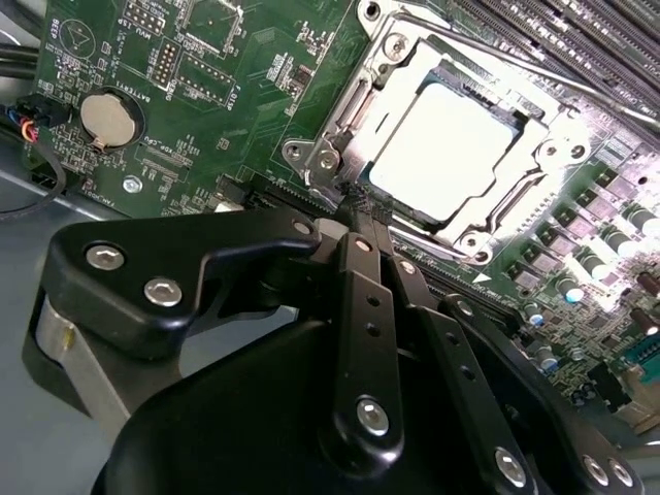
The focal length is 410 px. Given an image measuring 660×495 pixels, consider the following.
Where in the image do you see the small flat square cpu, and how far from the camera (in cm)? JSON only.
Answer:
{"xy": [443, 150], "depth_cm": 15.0}

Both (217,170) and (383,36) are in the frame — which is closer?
(383,36)

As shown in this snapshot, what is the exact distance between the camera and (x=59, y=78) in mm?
149

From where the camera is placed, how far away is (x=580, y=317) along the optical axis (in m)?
0.198

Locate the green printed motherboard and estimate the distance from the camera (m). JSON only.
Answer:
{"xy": [218, 62], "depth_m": 0.144}

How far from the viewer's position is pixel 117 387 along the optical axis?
0.064 meters

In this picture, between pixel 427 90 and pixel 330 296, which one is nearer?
pixel 330 296

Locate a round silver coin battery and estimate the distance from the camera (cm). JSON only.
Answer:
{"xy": [108, 123], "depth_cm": 15.1}

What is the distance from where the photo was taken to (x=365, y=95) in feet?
0.469

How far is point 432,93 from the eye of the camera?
13.9cm

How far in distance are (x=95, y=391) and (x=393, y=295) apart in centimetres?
7.3

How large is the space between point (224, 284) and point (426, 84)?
9.8 centimetres

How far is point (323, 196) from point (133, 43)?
8.7 cm

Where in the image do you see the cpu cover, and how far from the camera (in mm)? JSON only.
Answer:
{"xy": [521, 155], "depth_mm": 151}

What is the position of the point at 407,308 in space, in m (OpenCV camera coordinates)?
(0.020, 0.016, 0.104)

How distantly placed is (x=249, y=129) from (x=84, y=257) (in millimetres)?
99

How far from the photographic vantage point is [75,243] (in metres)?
0.072

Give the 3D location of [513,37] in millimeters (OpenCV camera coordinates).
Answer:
(62, -69, 135)

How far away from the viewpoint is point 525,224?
0.172 m

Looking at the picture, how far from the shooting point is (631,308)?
0.194 metres

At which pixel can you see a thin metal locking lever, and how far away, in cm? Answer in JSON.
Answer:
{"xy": [524, 65], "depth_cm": 14.0}

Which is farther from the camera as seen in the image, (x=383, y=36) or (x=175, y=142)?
(x=175, y=142)
